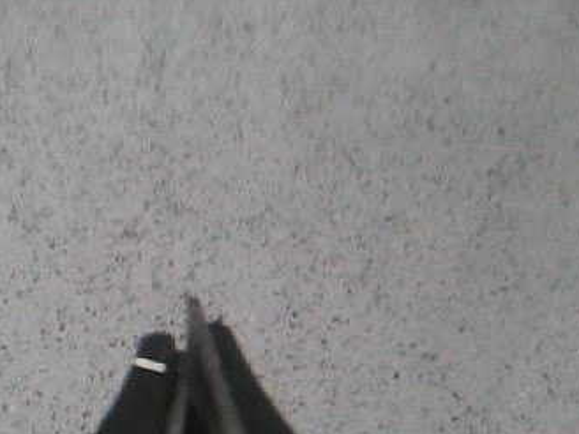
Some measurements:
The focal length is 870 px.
Input: I want to know how far the spot at pixel 82,157 is from the spot at pixel 299,69. Measure in mm. Digits only.
Output: 113
Input: From the spot at pixel 246,157, how far is the spot at pixel 283,350? Measure in mm. Digits only.
Output: 92
Input: The spot at pixel 246,157 is how far from the camera? Measure in mm. Digits only.
Output: 372
Input: Do you think the spot at pixel 283,350 or the spot at pixel 94,64 is closer to the camera?
Output: spot at pixel 283,350
Input: Between the spot at pixel 299,69 and the spot at pixel 293,277, which is nearer the lens?
Output: spot at pixel 293,277
Input: Camera-to-spot at pixel 82,157 range? Measure in mm. Digits only.
Output: 363
Input: distance camera the spot at pixel 168,214
Measure in mm. Digits only.
Output: 350
